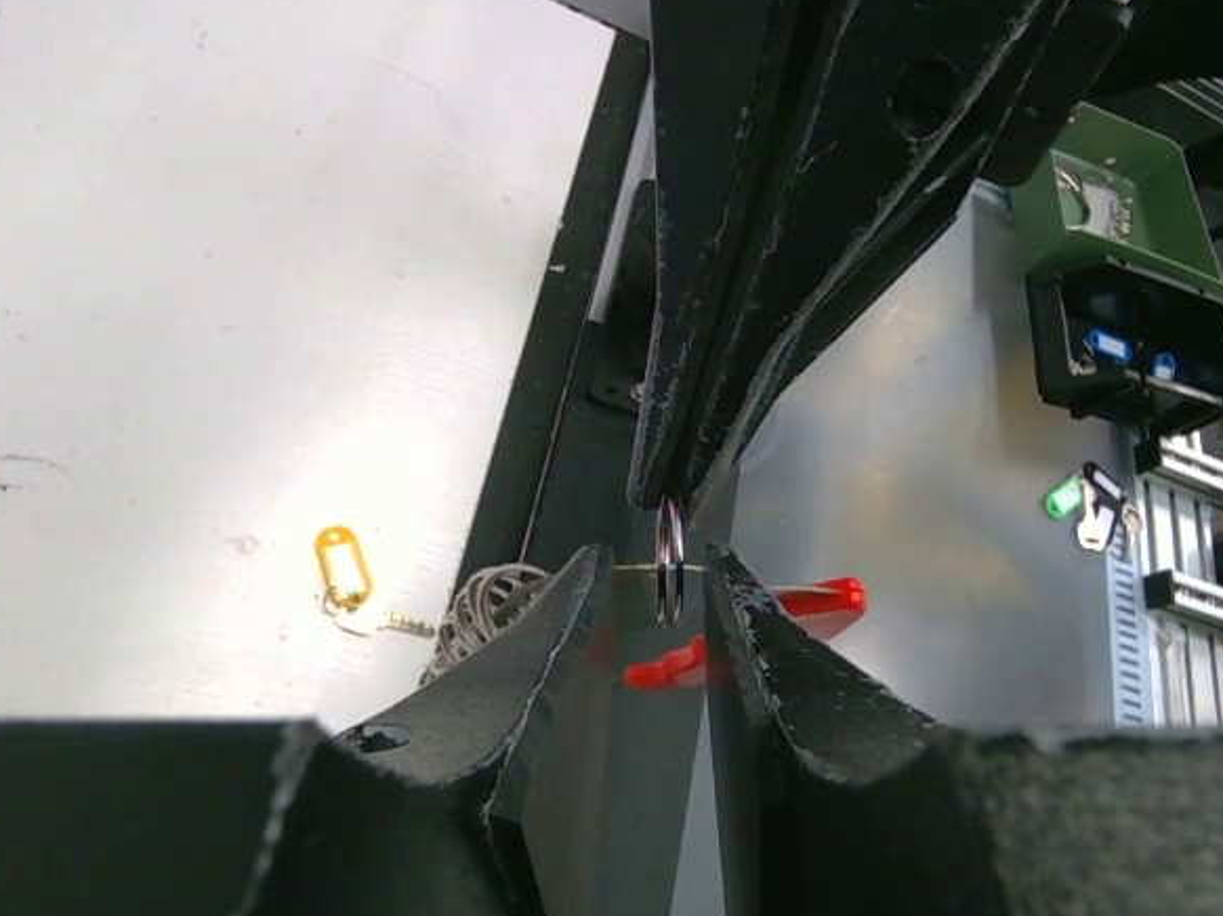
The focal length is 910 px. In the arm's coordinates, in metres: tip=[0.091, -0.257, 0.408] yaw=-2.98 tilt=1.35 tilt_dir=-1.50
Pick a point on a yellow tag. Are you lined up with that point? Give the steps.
Yellow tag: at (337, 543)
Going straight down, the gripper lands at: (385, 790)
Gap right in the picture ≈ -0.044 m
Gap up in the picture ≈ 0.129 m
Picture right, in the arm's axes = (cos(yaw), sin(yaw)) = (cos(-2.98), sin(-2.98)) = (-0.987, -0.161)
Picture up, in the arm's axes = (-sin(yaw), cos(yaw)) = (0.161, -0.987)
Move = gap right × picture right + gap up × picture up = -0.044 × (-0.987, -0.161) + 0.129 × (0.161, -0.987) = (0.064, -0.120) m
Goal = tip + move = (0.091, -0.257) + (0.064, -0.120) = (0.155, -0.377) m
Distance to move = √(0.064² + (-0.120)²) = 0.136 m
Lined up (within 0.02 m)? 0.136 ≥ 0.02, so no
